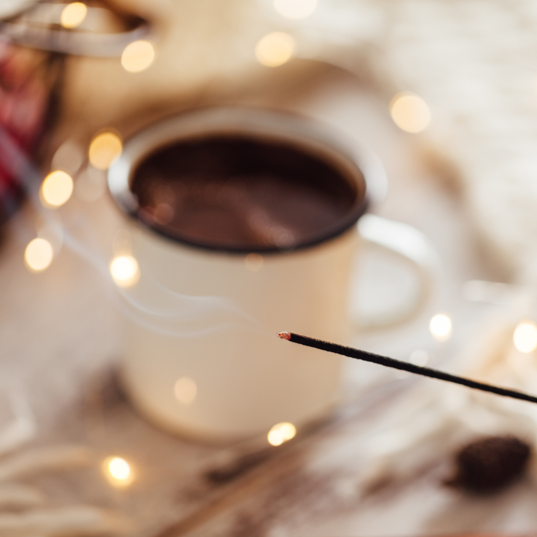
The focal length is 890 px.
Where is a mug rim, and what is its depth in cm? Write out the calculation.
Position in the image: (261, 132)
Edges: (115, 160), (384, 170)
Apparent size = √((384 − 115)² + (170 − 160)²) = 269 px
True size ≈ 8.5 cm
Depth = focal length × true size ÷ apparent size = 890 × 8.5 ÷ 269 = 28.1 cm
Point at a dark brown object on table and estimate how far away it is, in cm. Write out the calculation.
Position in the image: (490, 464)
Edges: (446, 483), (530, 448)
Apparent size = √((530 − 446)² + (483 − 448)²) = 91 px
True size ≈ 2.7 cm
Depth = focal length × true size ÷ apparent size = 890 × 2.7 ÷ 91 = 26.4 cm
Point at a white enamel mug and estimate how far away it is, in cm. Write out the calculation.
Position in the image: (245, 296)
Edges: (186, 433), (317, 124)
Apparent size = √((317 − 186)² + (433 − 124)²) = 336 px
True size ≈ 10.0 cm
Depth = focal length × true size ÷ apparent size = 890 × 10.0 ÷ 336 = 26.5 cm
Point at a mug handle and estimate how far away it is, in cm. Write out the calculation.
Position in the image: (407, 250)
Edges: (397, 222), (405, 320)
Apparent size = √((405 − 397)² + (320 − 222)²) = 98 px
True size ≈ 3.2 cm
Depth = focal length × true size ÷ apparent size = 890 × 3.2 ÷ 98 = 29.1 cm
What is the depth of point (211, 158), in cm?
29.2
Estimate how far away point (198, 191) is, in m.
0.286
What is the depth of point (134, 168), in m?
0.271
